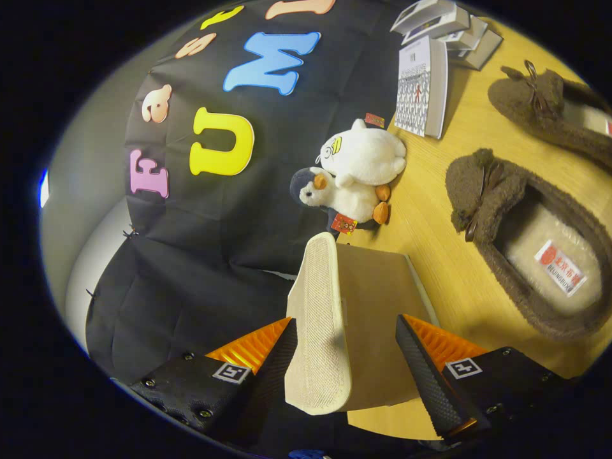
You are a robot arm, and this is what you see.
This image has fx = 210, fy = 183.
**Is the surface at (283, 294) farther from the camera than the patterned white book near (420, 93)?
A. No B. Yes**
B

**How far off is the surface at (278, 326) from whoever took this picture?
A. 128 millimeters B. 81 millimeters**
A

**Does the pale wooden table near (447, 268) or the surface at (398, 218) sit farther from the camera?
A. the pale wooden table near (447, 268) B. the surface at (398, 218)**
B

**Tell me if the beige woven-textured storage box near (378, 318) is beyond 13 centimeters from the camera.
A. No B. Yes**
B

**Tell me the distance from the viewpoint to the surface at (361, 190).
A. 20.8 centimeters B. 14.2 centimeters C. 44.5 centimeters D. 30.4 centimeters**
C

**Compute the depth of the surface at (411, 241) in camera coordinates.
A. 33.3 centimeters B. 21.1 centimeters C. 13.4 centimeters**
A

